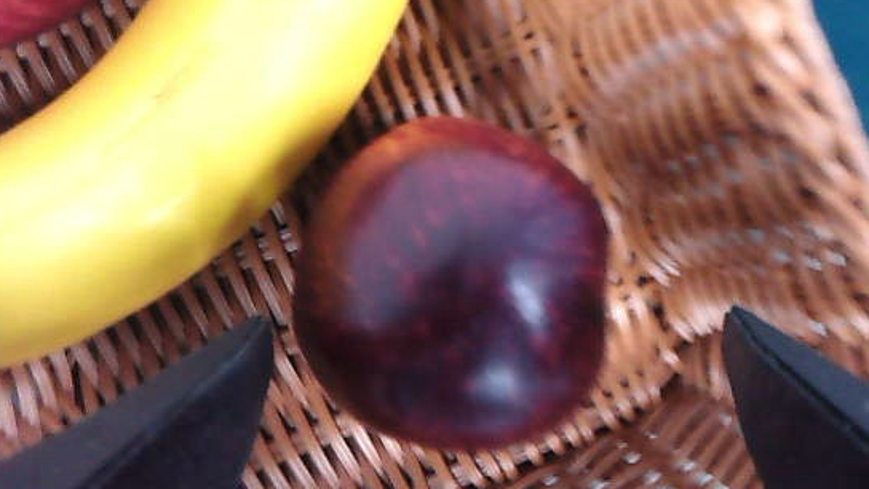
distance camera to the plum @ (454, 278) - 11cm
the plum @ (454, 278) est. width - 5cm
